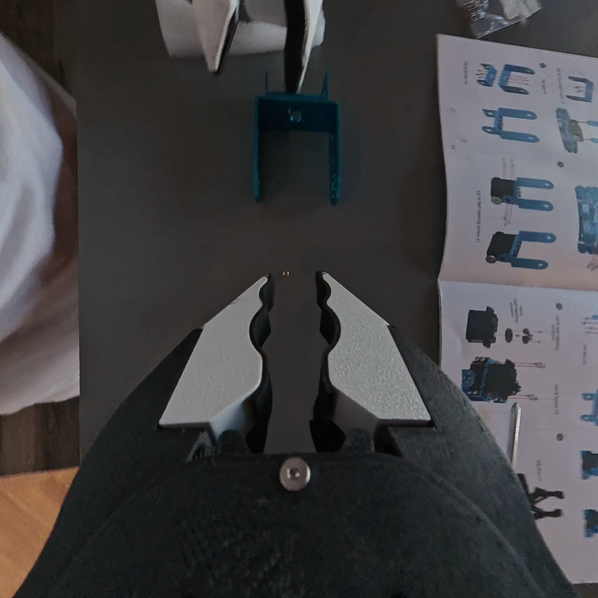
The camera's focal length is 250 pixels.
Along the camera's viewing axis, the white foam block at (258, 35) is 18.5 centimeters out.
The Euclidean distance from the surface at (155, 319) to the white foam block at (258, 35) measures 21.9 centimeters.
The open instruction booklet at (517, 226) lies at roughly 18.5 centimeters from the camera.
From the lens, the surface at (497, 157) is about 19.4 centimeters away.
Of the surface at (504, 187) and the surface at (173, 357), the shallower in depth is the surface at (173, 357).
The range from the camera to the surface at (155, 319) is 16.8 centimeters.
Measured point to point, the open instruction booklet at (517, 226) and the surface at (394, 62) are 16.2 centimeters apart.
